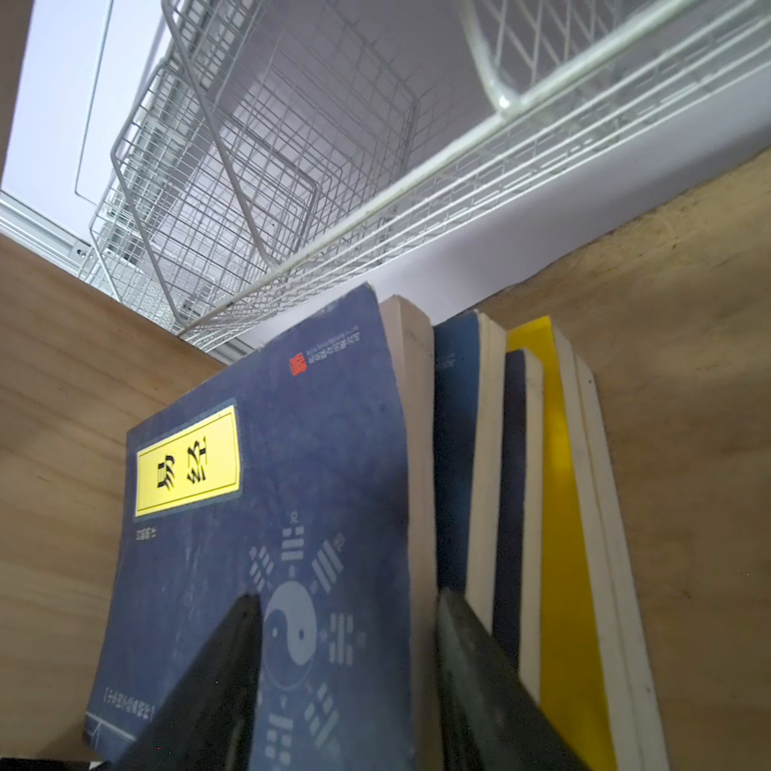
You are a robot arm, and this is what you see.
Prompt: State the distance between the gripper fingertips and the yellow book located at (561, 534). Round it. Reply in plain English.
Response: Looks like 6 centimetres.

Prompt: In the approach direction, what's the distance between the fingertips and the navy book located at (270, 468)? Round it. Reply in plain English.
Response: 4 centimetres forward.

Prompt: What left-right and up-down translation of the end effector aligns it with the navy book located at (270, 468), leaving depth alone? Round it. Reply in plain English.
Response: Just 2 centimetres to the left and 1 centimetre up.

